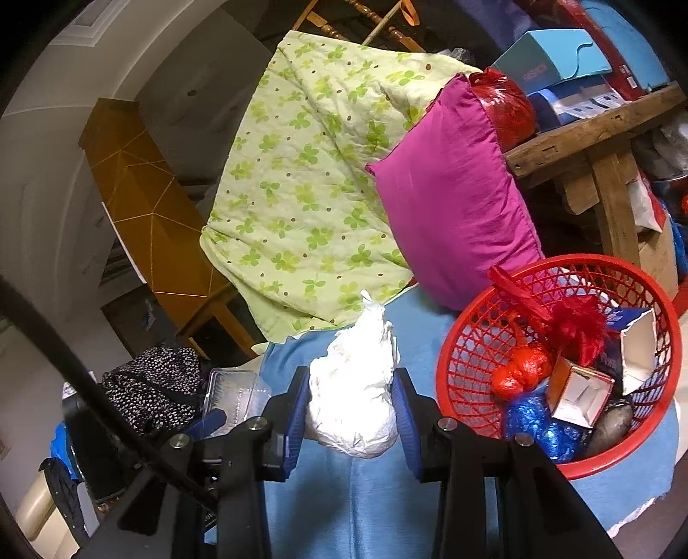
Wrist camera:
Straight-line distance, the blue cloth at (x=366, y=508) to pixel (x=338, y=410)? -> About 28.1 centimeters
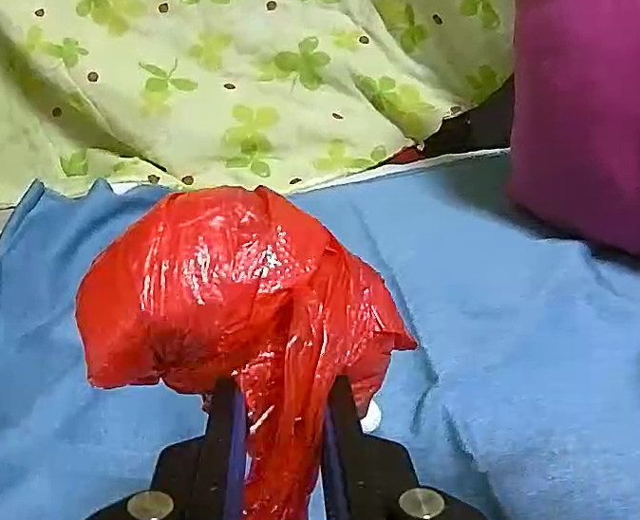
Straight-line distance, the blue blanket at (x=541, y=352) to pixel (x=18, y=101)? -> About 99.8 centimeters
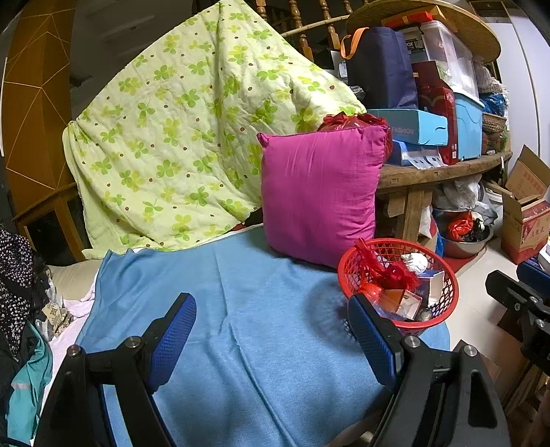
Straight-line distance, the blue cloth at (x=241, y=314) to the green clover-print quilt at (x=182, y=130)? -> About 94.1 centimeters
